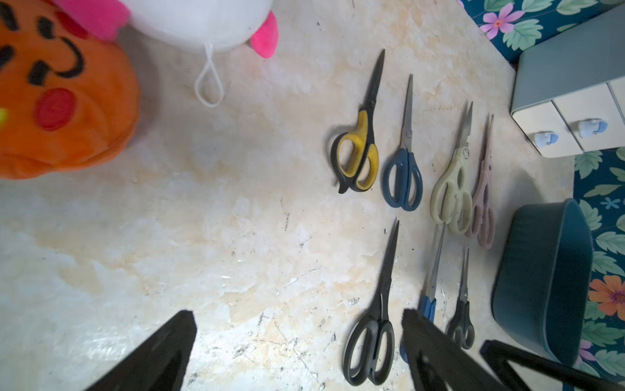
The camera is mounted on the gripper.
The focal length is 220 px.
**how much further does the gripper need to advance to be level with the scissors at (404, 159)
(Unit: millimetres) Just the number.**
197

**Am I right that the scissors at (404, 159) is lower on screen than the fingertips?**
no

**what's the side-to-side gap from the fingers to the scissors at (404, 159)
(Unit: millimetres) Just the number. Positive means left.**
-126

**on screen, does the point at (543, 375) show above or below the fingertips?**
below

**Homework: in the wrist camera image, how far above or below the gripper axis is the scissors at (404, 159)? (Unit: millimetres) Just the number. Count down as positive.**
-5

